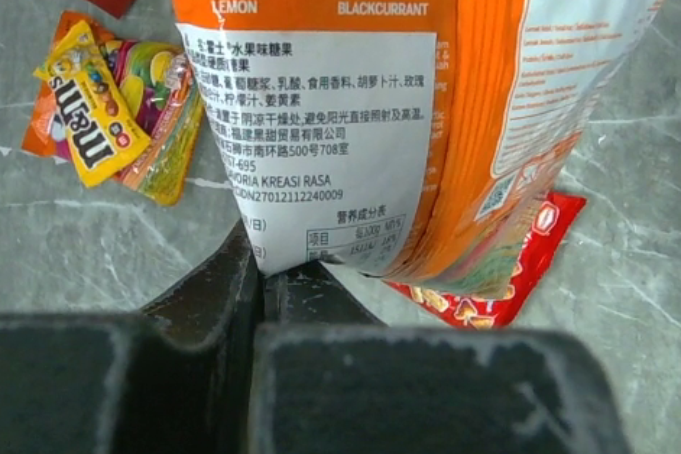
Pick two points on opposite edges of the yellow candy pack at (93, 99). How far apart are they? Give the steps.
Actual size ≈ 5.2 cm
Opposite edges: (60, 117), (118, 87)
Apparent size = √((118 − 60)² + (117 − 87)²) = 65 px
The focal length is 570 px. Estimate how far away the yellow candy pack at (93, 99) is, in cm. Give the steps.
Depth = focal length × actual size ÷ apparent size = 570 × 5.2 ÷ 65 = 45.6 cm
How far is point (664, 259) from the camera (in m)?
0.346
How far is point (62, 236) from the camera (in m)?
0.521
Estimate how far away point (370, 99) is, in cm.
9.1
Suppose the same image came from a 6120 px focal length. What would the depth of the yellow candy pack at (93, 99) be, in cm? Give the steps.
Depth = focal length × actual size ÷ apparent size = 6120 × 5.2 ÷ 65 = 489.6 cm
